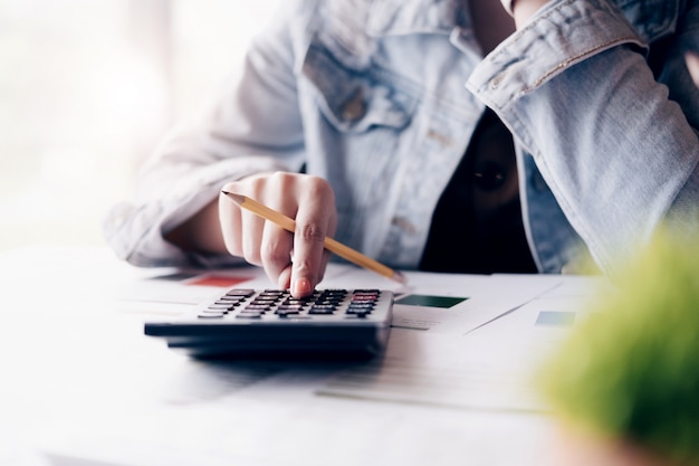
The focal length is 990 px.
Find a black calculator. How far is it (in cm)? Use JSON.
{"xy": [284, 324], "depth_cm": 57.1}
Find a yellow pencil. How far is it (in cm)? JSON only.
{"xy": [328, 243], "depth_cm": 73.6}
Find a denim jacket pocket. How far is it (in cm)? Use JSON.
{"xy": [355, 94], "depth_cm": 97.6}
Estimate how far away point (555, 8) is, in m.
0.769
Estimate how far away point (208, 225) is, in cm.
87.3
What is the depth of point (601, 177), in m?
0.749
